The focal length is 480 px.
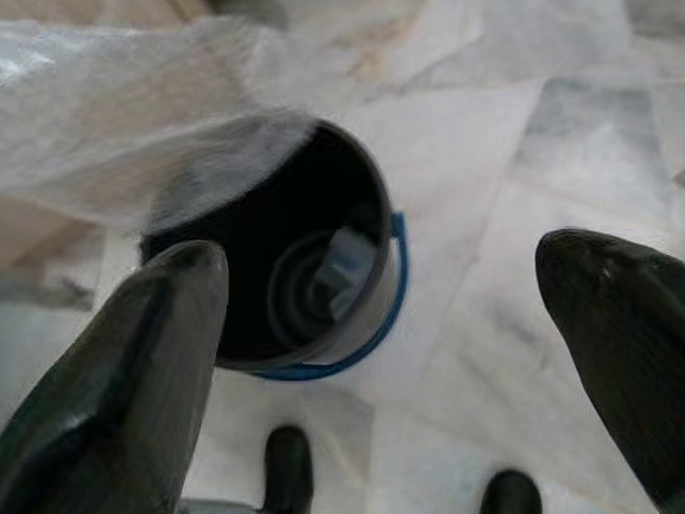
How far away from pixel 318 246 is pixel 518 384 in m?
0.354

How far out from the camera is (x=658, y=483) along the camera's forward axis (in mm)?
71

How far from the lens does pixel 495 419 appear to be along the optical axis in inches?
25.25

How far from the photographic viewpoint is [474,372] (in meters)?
0.666

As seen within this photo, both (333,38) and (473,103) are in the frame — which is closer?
(473,103)

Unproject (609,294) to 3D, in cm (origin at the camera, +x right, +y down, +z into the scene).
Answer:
(4.2, 0.6, 7.6)

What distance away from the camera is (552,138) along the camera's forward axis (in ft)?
2.444

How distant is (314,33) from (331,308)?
1.824 feet

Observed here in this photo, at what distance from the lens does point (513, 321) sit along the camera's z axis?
26.50 inches

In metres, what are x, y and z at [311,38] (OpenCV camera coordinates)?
(-0.060, -0.426, 0.934)

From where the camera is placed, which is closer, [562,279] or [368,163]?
[562,279]

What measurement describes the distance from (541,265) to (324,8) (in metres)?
0.984

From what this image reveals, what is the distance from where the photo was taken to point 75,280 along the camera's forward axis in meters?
0.928

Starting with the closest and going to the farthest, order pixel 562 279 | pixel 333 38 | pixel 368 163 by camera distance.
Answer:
1. pixel 562 279
2. pixel 368 163
3. pixel 333 38

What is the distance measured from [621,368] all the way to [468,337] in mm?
628

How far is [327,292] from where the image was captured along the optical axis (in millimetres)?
748

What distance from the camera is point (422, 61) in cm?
85.6

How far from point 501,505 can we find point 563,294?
0.597m

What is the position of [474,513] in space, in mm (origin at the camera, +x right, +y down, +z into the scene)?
(166, 324, 617)

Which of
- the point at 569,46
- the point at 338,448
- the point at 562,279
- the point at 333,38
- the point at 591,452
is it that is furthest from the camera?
the point at 333,38

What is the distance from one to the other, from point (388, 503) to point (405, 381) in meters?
0.158

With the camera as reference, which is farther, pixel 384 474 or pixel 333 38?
pixel 333 38

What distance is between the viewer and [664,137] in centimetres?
70.1
